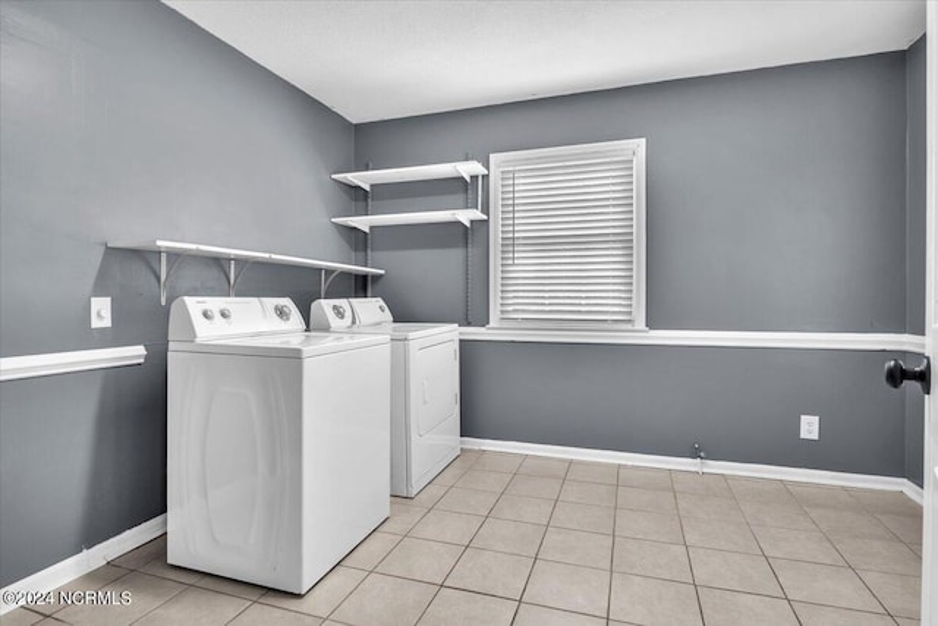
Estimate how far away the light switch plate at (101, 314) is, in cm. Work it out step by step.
Endpoints: (101, 296), (101, 328)
Actual size ≈ 12.5 cm
Size in pixels = 328 − 296 = 32 px
Focal length ≈ 480 px
Depth = focal length × actual size / size in pixels = 480 × 12.5 / 32 = 187.5 cm
